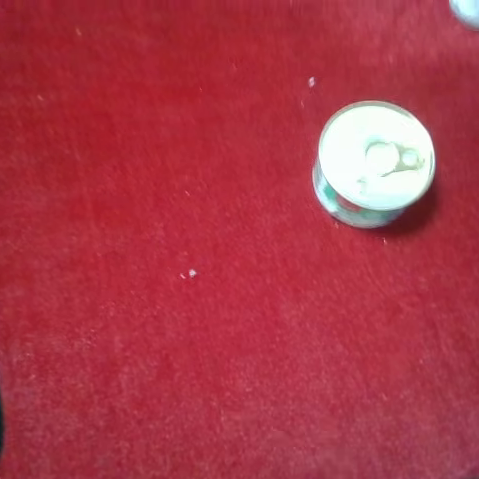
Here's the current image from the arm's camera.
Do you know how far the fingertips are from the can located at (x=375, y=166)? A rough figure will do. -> approx. 24 centimeters
